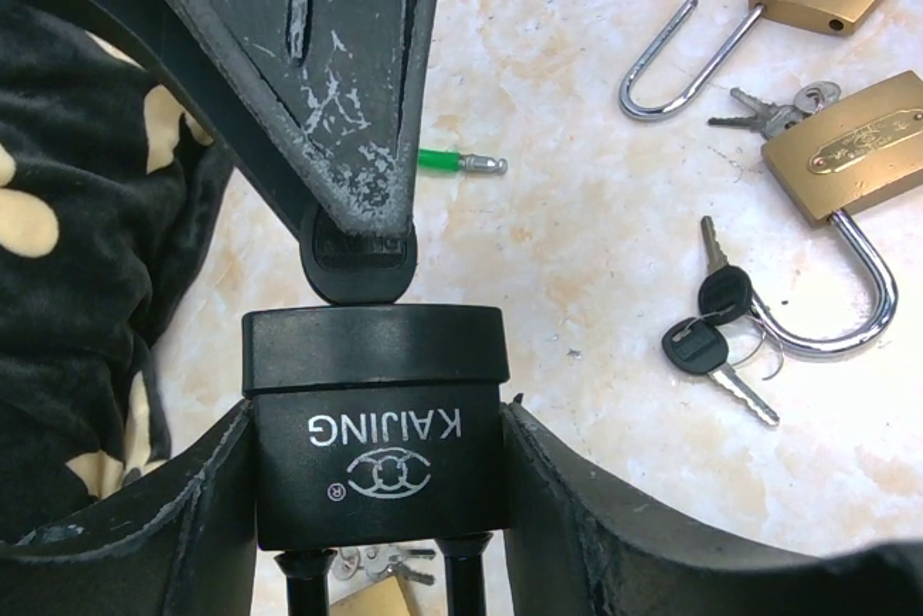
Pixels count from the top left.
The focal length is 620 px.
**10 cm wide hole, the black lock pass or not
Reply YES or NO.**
YES.

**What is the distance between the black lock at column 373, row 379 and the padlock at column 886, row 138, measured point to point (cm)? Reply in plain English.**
That's roughly 29.6 cm.

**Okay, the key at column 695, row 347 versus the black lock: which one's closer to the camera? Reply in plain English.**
The black lock is the nearer one.

